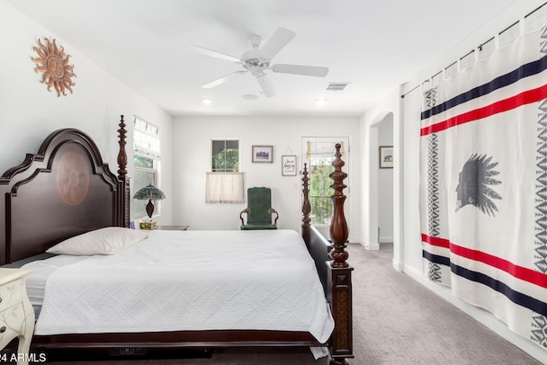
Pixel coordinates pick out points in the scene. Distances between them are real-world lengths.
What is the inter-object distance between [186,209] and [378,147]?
3978mm

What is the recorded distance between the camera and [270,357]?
6.59 feet

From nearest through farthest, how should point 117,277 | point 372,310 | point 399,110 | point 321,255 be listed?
point 117,277 < point 321,255 < point 372,310 < point 399,110

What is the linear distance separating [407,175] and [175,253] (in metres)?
3.05

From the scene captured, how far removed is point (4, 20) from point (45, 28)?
401mm

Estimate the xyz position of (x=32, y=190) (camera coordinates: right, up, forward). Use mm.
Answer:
(-1861, -59, 2138)

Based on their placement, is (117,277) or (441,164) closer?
(117,277)

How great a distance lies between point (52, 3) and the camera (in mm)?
2112

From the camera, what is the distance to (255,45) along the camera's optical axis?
261 centimetres

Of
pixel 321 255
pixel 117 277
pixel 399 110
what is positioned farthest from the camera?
pixel 399 110

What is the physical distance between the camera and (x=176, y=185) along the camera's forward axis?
18.2 ft

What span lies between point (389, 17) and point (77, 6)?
8.11 ft

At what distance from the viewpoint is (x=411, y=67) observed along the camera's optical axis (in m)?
3.35

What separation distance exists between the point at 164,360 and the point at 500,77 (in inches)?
127

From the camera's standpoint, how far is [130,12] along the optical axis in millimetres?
2199

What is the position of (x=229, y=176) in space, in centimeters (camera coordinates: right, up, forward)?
(-87, 12, 554)

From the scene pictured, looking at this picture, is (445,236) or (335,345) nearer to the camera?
(335,345)

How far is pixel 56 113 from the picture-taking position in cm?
258

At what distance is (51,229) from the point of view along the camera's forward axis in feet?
7.60

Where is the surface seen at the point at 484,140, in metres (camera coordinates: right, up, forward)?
(1.71, 0.34, 2.29)

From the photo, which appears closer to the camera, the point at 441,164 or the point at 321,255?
the point at 321,255

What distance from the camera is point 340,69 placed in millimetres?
3368

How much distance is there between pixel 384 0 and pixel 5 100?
2.96 metres
